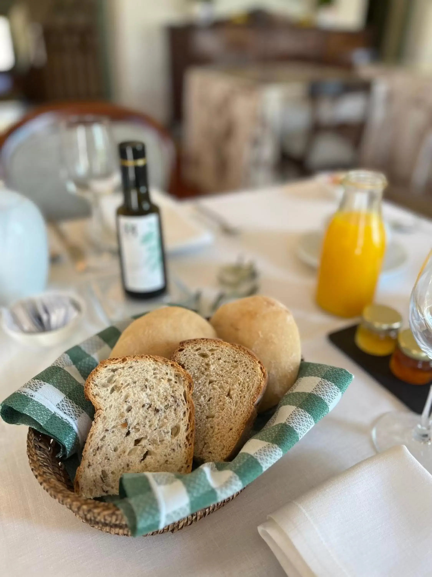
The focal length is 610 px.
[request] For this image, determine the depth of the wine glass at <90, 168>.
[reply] 34.2 in
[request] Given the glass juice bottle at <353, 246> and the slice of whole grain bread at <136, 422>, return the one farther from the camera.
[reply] The glass juice bottle
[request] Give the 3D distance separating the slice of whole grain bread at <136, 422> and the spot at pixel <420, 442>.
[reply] 10.5 in
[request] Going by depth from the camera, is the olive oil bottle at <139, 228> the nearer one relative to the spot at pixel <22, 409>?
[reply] No
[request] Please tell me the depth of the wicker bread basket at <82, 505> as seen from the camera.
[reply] 17.5 in
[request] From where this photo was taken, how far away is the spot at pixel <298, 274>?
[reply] 33.5 in
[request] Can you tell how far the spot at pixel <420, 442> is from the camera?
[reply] 22.5 in
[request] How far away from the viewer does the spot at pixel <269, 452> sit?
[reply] 18.8 in
